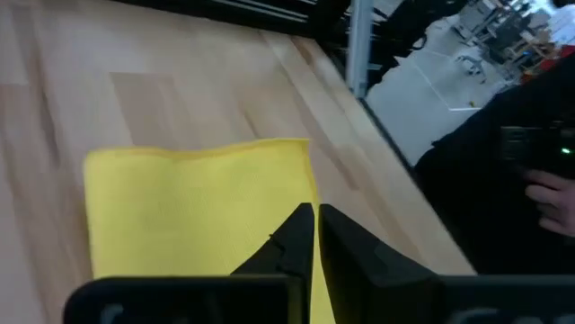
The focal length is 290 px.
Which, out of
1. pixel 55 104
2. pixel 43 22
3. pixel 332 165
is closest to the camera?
pixel 55 104

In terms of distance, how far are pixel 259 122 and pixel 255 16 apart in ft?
0.495

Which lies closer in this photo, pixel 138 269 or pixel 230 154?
pixel 138 269

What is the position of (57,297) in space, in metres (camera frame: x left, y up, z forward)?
(0.100, -0.057, 0.124)

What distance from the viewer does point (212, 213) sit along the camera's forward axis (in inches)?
7.09

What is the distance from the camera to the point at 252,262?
2.50 inches

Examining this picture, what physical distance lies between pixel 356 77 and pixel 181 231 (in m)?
0.292

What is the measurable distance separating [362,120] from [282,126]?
0.129 m

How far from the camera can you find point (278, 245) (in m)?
0.072

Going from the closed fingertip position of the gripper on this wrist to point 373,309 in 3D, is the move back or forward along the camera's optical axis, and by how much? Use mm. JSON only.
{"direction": "back", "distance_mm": 56}

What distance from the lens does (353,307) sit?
65 mm

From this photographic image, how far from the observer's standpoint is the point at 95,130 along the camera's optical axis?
172 mm

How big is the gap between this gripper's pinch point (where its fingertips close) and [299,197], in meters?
0.114

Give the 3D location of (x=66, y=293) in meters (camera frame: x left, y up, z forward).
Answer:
(0.098, -0.056, 0.126)

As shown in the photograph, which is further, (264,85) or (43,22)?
(264,85)

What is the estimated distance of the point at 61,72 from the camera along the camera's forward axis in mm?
180

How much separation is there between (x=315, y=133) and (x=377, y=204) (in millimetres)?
90

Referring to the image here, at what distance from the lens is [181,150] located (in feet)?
0.642

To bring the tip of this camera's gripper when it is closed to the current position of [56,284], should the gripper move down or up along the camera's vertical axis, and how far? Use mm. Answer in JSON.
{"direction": "down", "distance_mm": 33}

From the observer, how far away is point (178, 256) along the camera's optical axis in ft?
0.512

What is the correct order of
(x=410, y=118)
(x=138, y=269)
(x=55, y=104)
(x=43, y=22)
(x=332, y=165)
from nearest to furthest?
(x=138, y=269) → (x=55, y=104) → (x=43, y=22) → (x=332, y=165) → (x=410, y=118)

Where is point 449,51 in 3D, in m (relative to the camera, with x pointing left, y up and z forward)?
(-1.991, 1.407, 3.595)

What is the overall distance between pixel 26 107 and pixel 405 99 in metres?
2.711

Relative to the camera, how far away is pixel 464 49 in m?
3.488

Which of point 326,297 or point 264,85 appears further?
point 264,85

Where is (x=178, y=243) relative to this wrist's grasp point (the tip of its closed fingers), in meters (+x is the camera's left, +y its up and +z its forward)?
(0.072, -0.024, 0.050)
